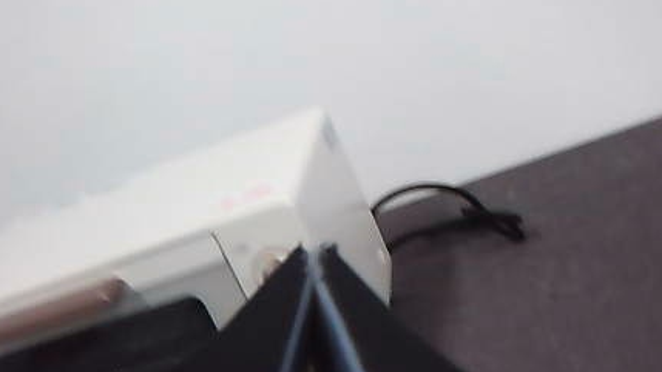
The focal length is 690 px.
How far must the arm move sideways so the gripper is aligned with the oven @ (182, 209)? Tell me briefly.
106mm left, more or less.
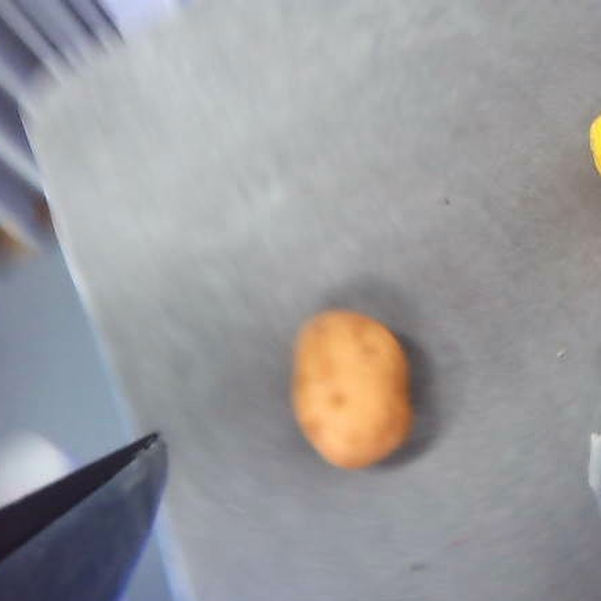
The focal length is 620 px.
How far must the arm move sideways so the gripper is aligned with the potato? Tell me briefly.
20mm left, more or less.
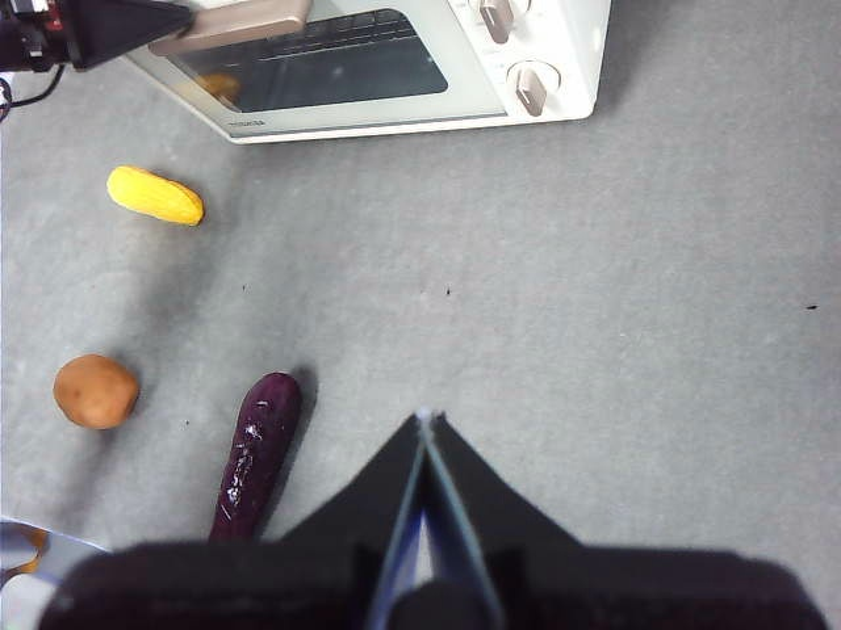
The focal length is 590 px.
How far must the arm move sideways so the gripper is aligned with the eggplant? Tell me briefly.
139mm left, more or less.
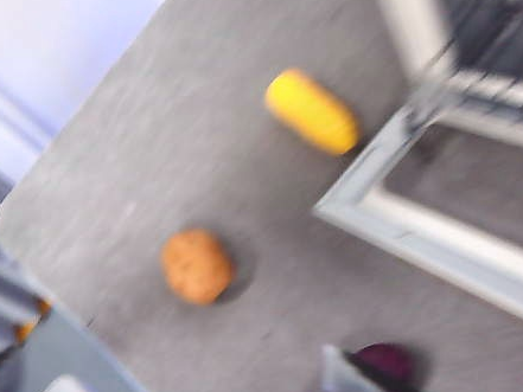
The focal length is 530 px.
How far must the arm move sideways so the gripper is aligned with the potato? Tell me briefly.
15mm right, more or less.
